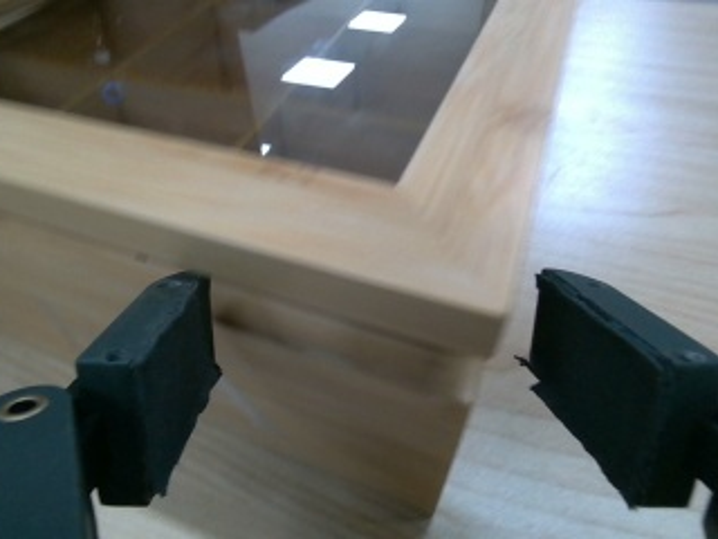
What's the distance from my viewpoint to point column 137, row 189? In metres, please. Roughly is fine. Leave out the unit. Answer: 0.09
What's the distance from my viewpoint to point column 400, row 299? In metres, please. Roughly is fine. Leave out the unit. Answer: 0.07
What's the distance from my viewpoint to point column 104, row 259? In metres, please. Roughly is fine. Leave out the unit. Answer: 0.10
